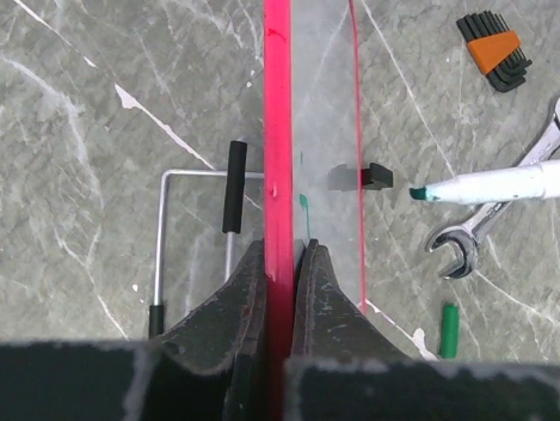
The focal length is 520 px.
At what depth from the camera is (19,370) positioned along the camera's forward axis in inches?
1.40

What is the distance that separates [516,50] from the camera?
17.68 inches

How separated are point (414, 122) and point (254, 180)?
5.76 inches

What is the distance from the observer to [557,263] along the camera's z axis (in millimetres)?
439

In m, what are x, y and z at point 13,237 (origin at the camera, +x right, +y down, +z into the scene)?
(-0.179, 0.018, 0.359)

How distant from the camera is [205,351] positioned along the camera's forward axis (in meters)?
0.076

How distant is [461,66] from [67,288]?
365 mm

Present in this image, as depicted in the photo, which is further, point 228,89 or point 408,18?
point 408,18

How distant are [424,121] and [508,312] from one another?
17.6cm

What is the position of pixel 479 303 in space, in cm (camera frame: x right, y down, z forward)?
(16.6, 7.7, 42.0)

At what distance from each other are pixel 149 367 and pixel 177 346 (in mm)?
41

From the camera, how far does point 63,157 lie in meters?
0.371

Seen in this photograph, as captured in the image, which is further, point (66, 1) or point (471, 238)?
point (471, 238)

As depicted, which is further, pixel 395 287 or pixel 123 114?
pixel 395 287

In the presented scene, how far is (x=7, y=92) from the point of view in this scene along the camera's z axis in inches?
14.52

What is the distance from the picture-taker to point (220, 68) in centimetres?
40.1

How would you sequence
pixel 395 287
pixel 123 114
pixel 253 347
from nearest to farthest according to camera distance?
pixel 253 347 < pixel 123 114 < pixel 395 287

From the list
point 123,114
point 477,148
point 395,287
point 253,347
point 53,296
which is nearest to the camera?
point 253,347

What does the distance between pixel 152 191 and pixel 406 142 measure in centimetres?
20.8

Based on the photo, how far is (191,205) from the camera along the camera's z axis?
0.384 meters

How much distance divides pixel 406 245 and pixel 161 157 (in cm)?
20.3

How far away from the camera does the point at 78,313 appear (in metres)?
0.361

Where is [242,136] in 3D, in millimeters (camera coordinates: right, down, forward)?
(-28, -57, 398)
